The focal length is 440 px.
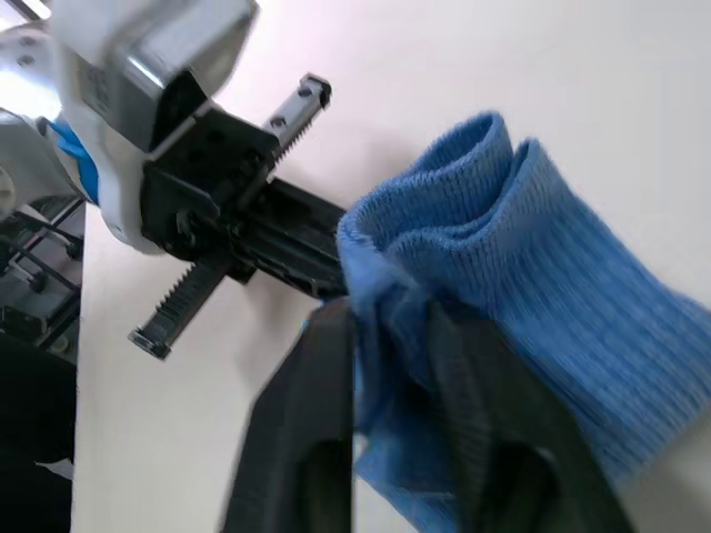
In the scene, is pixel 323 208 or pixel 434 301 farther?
pixel 323 208

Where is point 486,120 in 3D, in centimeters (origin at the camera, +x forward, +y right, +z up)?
(9.4, 2.9, 3.1)

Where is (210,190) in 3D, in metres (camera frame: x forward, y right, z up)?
(0.136, -0.045, 0.023)

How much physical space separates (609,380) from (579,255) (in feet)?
0.09

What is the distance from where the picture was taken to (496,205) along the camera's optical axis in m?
0.09

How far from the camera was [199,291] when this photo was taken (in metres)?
0.15

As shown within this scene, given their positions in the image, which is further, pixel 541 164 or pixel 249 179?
pixel 249 179

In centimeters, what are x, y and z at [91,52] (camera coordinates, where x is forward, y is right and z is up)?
(9.9, -6.1, 4.9)

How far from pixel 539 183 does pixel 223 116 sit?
0.11 m

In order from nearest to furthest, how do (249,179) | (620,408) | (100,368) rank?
1. (620,408)
2. (249,179)
3. (100,368)

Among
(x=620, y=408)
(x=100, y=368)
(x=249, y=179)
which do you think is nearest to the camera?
(x=620, y=408)

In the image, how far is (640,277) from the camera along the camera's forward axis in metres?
0.09

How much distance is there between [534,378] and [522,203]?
3.7cm

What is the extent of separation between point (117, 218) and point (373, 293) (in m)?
0.11

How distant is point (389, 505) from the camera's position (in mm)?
118

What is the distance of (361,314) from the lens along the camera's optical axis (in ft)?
0.29

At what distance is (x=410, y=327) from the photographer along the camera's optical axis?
0.09 metres

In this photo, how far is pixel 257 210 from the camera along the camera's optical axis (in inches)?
6.03

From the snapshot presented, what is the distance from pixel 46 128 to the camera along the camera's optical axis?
0.17 meters

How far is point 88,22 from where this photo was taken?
0.318 ft

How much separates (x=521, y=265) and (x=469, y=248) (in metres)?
0.01

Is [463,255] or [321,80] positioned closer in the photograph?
[463,255]

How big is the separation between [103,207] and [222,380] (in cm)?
8.7
